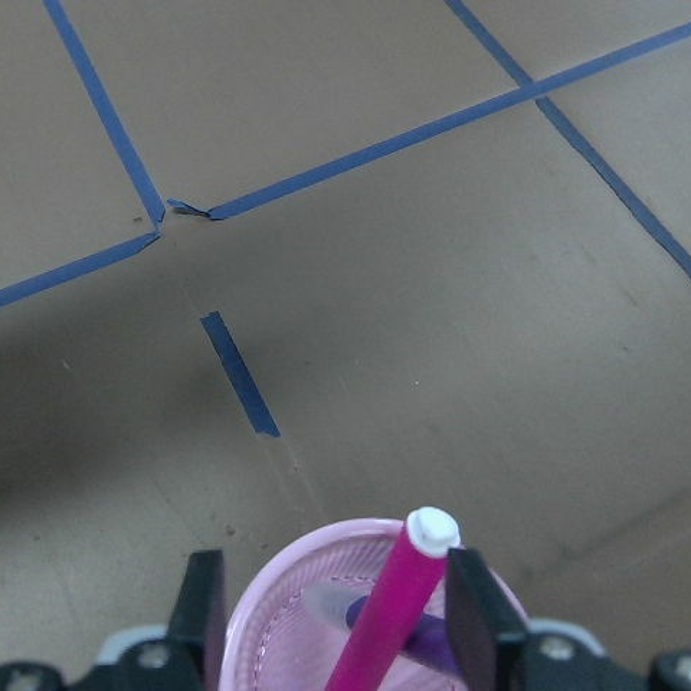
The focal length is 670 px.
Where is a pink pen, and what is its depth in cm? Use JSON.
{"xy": [412, 575], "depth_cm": 17.6}
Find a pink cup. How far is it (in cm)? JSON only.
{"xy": [279, 648], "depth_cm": 22.2}
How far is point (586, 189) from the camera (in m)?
0.38
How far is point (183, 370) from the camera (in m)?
0.33
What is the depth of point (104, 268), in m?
0.35
